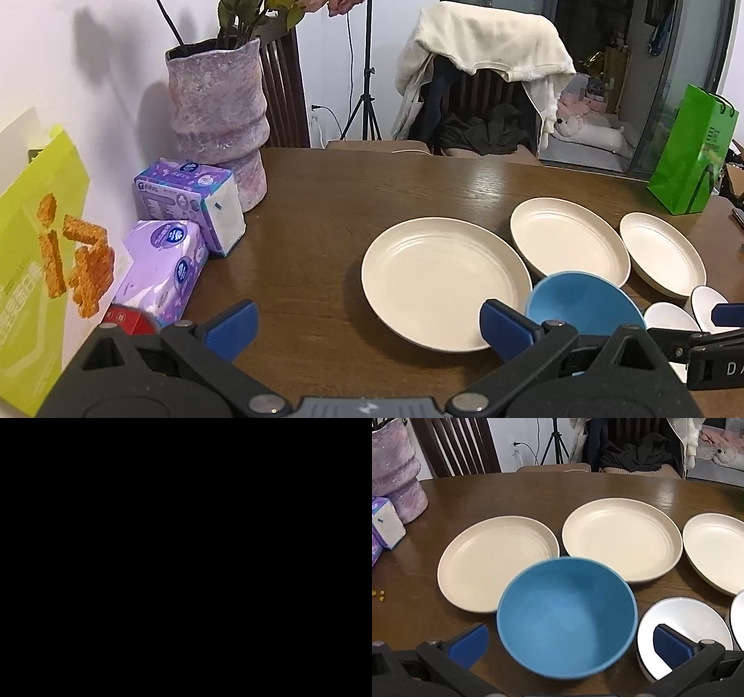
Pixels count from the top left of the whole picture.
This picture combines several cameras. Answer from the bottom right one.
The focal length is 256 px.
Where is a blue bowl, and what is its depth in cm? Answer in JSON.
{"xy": [566, 620], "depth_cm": 33.5}
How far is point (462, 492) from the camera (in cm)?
58.5
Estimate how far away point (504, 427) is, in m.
1.303
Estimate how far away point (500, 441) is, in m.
1.282
